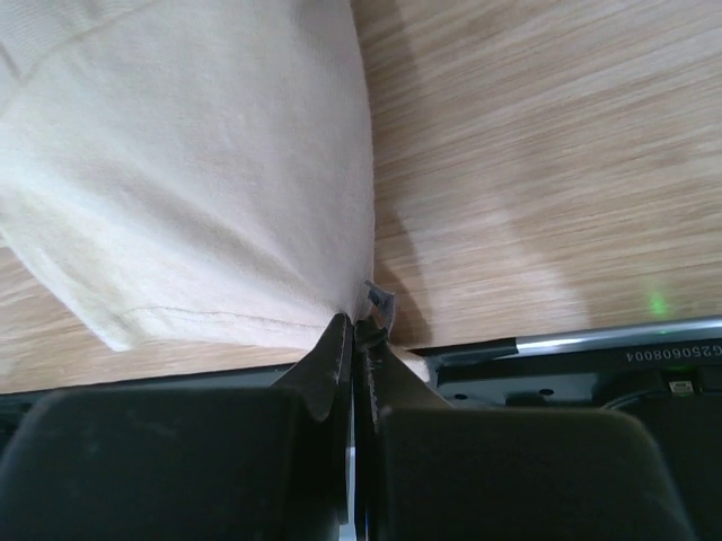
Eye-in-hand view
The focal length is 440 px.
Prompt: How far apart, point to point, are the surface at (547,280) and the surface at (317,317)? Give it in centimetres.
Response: 9.6

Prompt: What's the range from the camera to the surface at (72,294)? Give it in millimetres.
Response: 219

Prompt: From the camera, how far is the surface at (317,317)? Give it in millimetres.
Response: 196

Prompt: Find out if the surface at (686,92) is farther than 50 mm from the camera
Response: yes

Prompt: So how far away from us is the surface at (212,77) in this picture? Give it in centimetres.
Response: 11.9

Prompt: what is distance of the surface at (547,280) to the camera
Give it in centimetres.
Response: 16.0

